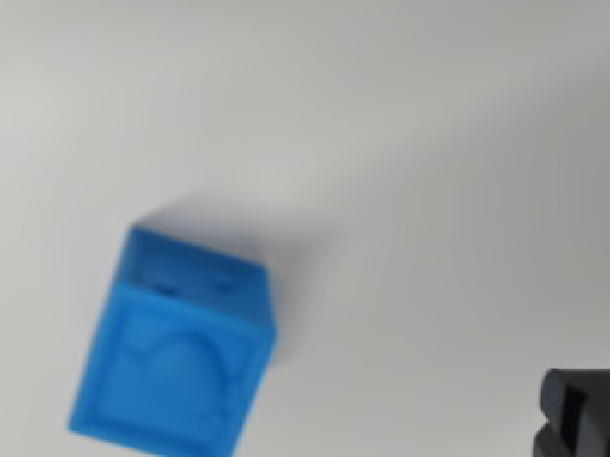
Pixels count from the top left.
Input: Report the depth value at the blue cube.
Output: 26.6 cm
Input: I'm curious how wide the blue cube is.
Output: 5.2 cm
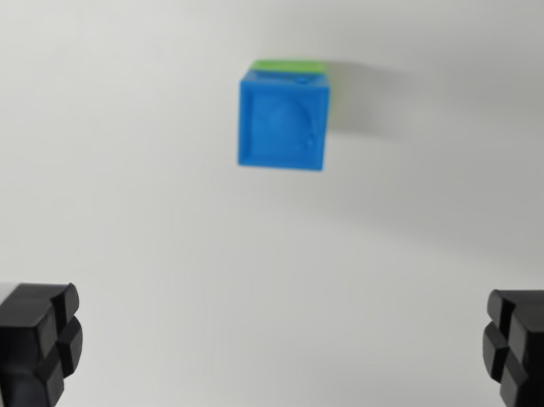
Input: Report the depth value at the blue cube.
Output: 31.0 cm
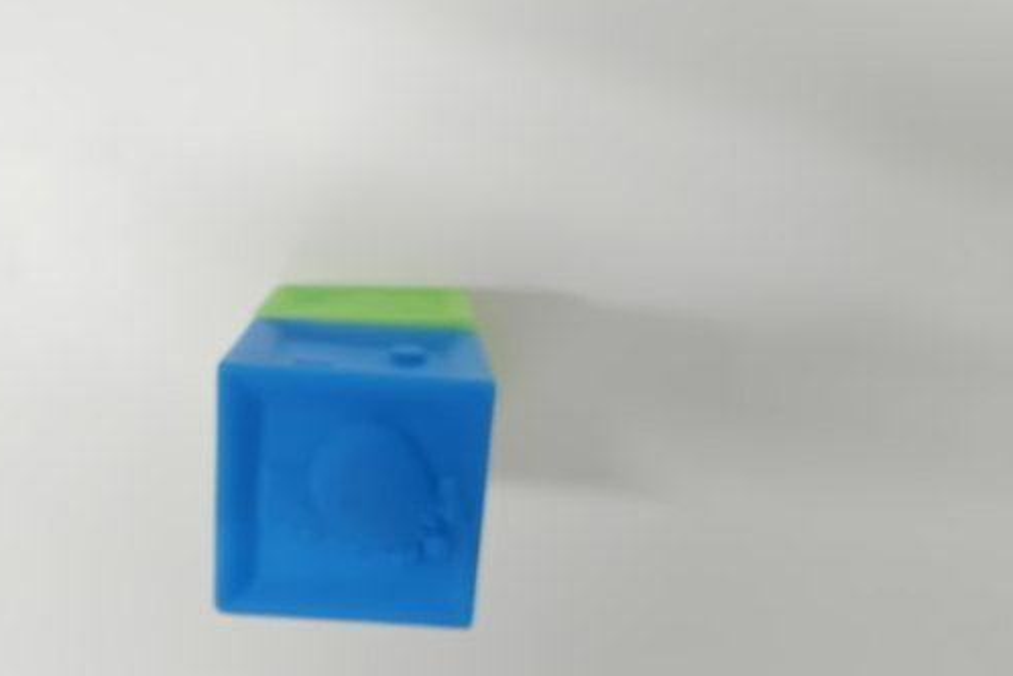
Input: Report the depth value at the blue cube.
Output: 20.2 cm
